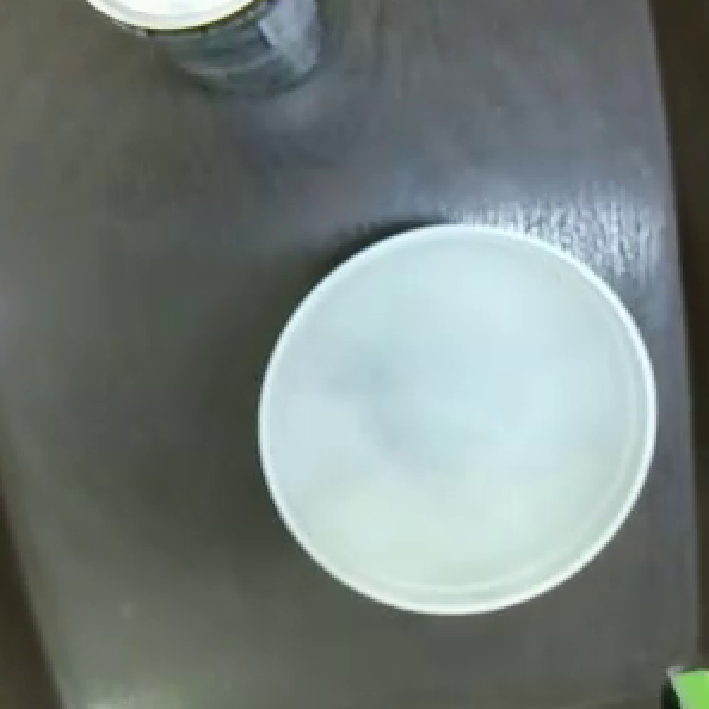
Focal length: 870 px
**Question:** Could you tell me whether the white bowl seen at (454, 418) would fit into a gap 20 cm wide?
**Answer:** yep

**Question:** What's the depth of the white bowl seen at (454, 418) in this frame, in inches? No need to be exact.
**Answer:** In camera coordinates, the white bowl seen at (454, 418) has a depth of 11 in.

